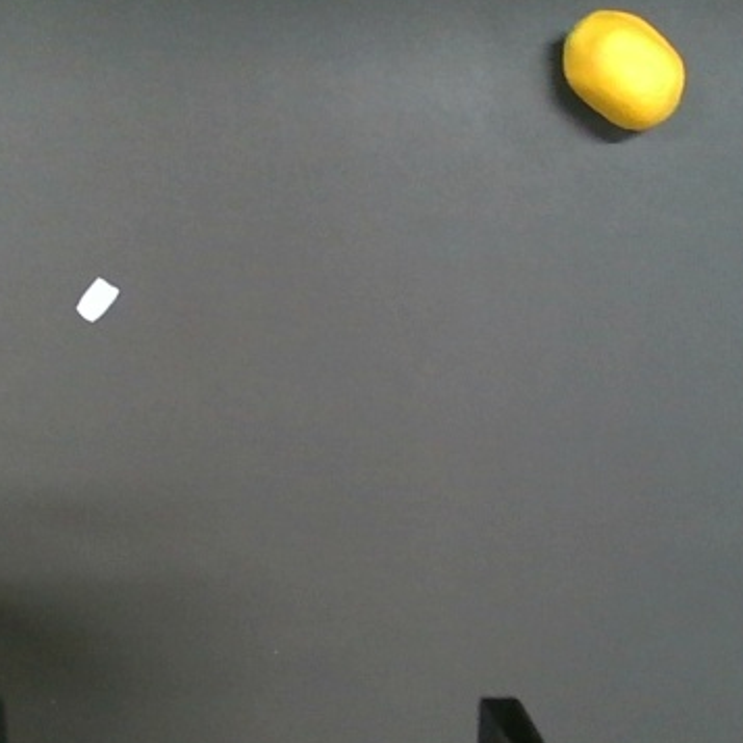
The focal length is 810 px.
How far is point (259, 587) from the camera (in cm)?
60.6
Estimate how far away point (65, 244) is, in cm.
55.1
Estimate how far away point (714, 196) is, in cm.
54.6
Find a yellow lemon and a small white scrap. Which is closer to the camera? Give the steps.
Yellow lemon: at (619, 63), depth ≈ 48.5 cm
Small white scrap: at (100, 292), depth ≈ 55.7 cm
Compare the depths: 48.5 < 55.7
Closer: yellow lemon
